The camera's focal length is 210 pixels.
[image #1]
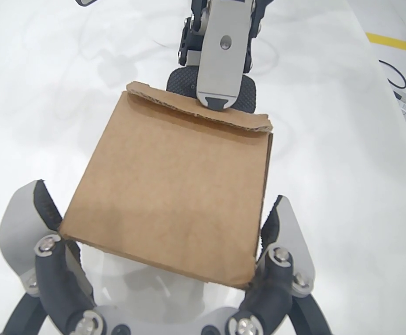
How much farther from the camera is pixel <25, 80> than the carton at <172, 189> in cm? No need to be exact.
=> 10
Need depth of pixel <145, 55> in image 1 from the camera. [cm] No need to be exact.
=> 24
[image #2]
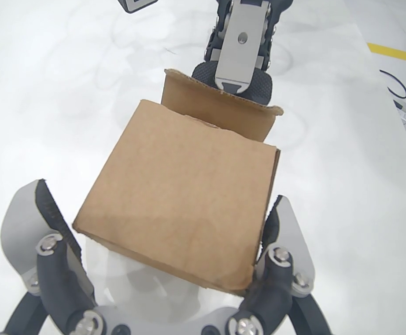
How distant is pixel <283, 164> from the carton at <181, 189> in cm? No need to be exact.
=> 15
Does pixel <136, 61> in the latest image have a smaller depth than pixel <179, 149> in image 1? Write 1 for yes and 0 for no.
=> 0
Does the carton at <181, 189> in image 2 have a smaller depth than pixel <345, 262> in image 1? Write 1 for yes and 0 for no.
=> 1
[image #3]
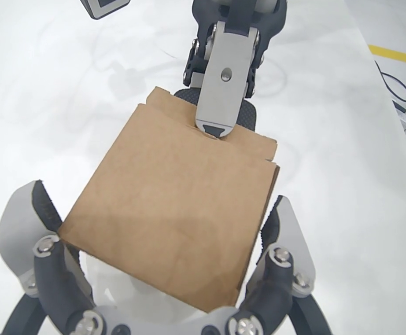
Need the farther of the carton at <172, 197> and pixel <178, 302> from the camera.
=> pixel <178, 302>
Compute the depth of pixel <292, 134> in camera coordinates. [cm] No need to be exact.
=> 24
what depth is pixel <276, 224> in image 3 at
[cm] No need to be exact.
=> 11
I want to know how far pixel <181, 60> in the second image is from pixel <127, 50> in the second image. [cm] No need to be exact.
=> 7
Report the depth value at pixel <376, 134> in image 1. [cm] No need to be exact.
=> 26
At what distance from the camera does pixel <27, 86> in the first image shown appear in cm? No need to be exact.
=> 19
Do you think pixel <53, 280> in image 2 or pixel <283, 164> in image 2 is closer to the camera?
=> pixel <53, 280> in image 2
